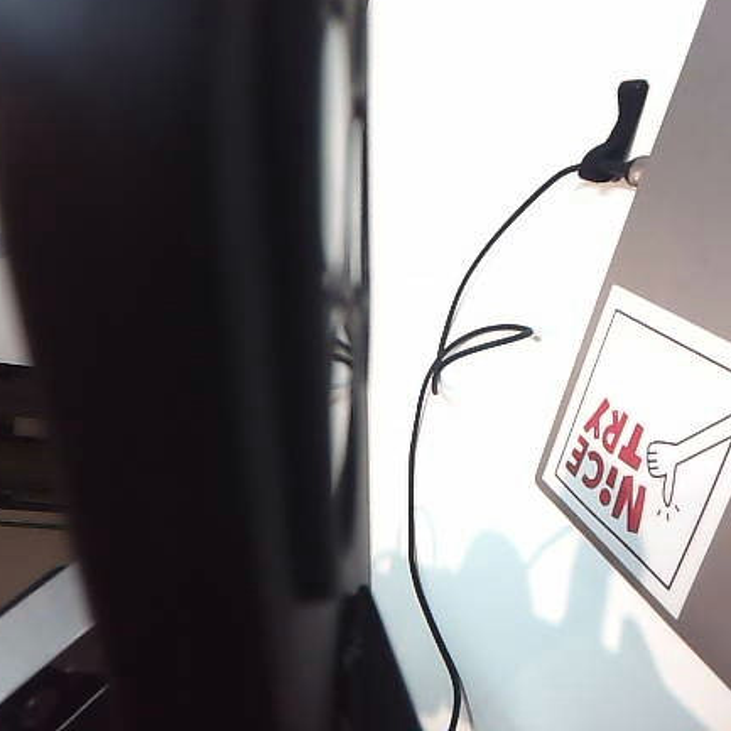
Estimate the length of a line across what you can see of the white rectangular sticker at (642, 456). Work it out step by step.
Physical span ≈ 9.0 cm
Endpoints: (604, 545), (699, 328)
Span in the image = √((699 - 604)² + (545 - 328)²) = 237 px
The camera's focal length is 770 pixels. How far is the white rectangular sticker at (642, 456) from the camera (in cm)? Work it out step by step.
Depth = focal length · physical span / span in the image = 770 · 9.0 / 237 = 29.2 cm
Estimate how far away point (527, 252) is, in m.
0.419
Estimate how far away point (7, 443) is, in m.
3.496
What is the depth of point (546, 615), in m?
0.351
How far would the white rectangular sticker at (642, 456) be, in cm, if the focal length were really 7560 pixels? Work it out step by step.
Depth = focal length · physical span / span in the image = 7560 · 9.0 / 237 = 287.1 cm
